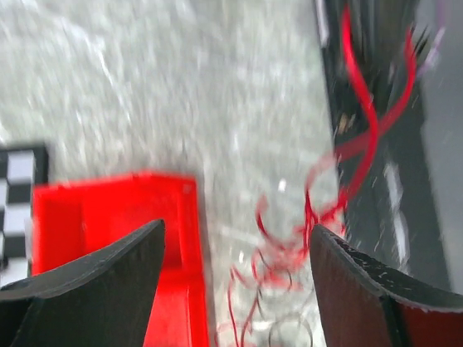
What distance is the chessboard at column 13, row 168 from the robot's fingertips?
43.2 centimeters
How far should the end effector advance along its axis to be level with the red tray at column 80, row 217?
16.3 centimeters
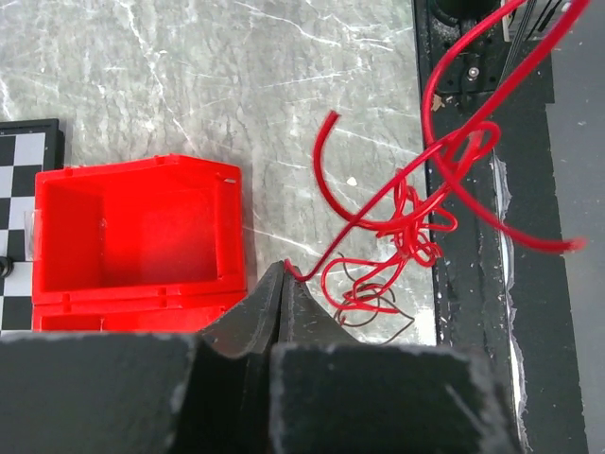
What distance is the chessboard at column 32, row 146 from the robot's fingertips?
40.4 centimeters
